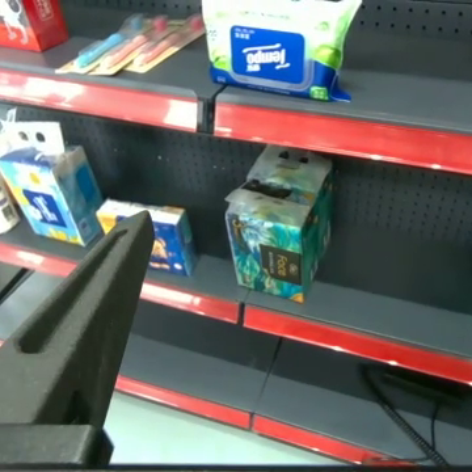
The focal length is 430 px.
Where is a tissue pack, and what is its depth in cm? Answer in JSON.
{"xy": [50, 181], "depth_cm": 74.3}
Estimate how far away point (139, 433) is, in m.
0.97
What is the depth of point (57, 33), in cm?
62.7
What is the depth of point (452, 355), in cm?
68.9
